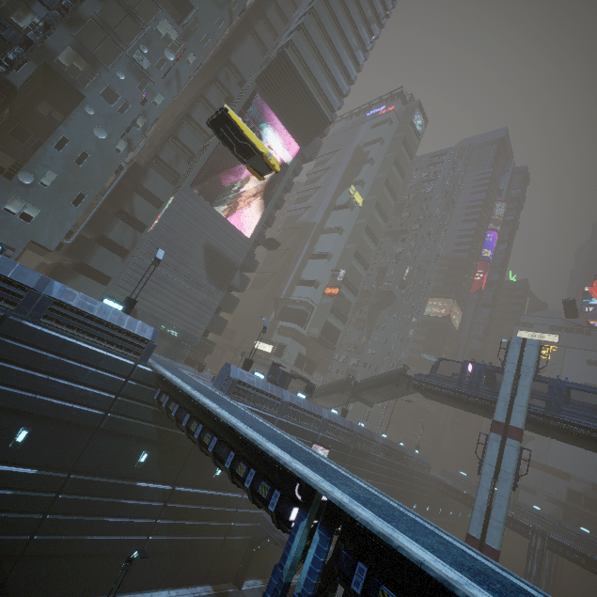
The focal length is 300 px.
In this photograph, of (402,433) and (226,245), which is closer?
(226,245)

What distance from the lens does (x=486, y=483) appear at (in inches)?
958

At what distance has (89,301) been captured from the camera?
15864 mm

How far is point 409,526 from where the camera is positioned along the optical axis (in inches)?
323

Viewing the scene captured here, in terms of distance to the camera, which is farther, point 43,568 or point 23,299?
point 43,568

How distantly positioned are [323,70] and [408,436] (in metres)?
77.7

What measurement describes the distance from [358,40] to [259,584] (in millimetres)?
60227

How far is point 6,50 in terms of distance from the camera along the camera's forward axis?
21299 millimetres

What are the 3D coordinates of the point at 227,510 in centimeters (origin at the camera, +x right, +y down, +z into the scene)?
(-513, 1518, 2157)

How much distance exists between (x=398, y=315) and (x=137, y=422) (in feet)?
184

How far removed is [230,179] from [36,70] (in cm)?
3127

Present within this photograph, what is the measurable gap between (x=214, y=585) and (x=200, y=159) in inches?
1386

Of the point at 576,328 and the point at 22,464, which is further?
the point at 576,328

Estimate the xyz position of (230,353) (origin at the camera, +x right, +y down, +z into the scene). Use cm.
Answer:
(-1340, 1096, 5949)

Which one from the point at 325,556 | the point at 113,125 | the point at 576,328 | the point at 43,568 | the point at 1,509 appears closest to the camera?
the point at 325,556

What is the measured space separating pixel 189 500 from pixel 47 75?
3386 centimetres

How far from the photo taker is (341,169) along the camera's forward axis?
6830 centimetres

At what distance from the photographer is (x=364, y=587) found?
683cm

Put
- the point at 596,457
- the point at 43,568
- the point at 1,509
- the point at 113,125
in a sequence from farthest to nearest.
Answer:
the point at 596,457, the point at 113,125, the point at 43,568, the point at 1,509

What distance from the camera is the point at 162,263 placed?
27.9 meters

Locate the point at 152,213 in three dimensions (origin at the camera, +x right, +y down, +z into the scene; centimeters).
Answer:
(-1448, -841, 2986)

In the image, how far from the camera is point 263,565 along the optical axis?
2464cm

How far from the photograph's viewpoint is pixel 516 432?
2472 cm
